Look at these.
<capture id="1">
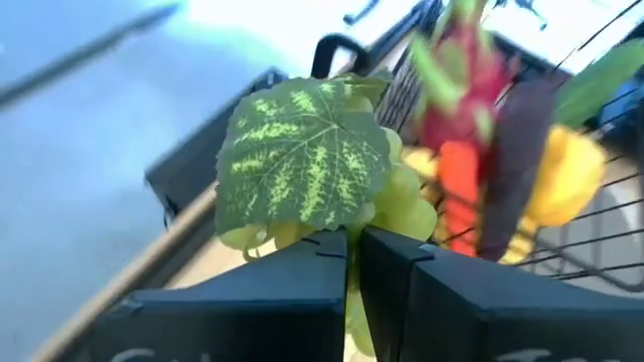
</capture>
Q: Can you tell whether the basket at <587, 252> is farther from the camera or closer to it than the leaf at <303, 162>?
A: farther
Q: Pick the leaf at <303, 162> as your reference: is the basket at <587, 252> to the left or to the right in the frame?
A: right
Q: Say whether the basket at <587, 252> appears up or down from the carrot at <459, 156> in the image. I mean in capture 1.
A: down
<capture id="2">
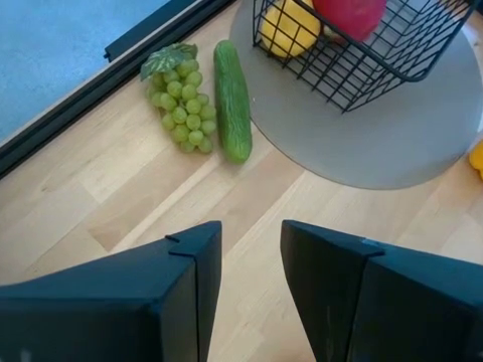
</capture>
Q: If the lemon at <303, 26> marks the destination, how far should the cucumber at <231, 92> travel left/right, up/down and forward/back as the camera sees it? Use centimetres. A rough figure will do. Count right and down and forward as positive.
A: [+8, -7, -2]
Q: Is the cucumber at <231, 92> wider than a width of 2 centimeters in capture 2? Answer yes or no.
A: yes
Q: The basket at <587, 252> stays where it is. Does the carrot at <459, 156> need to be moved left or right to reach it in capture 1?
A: right
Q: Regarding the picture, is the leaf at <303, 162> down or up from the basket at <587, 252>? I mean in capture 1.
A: up
